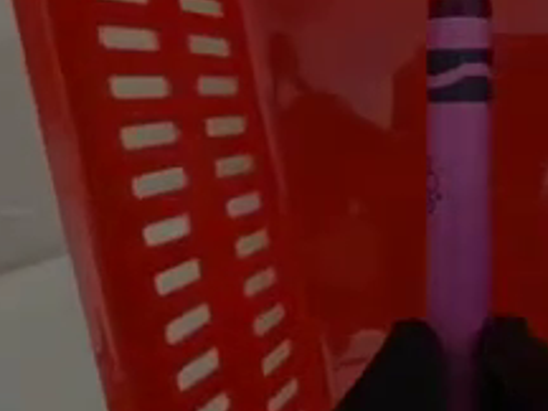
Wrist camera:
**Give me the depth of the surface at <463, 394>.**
9.4 centimetres

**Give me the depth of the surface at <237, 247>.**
14.4 centimetres

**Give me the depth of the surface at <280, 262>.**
15.8 centimetres

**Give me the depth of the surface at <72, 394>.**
18.0 centimetres

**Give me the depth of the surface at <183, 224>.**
13.0 centimetres

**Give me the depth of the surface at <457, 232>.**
9.8 centimetres

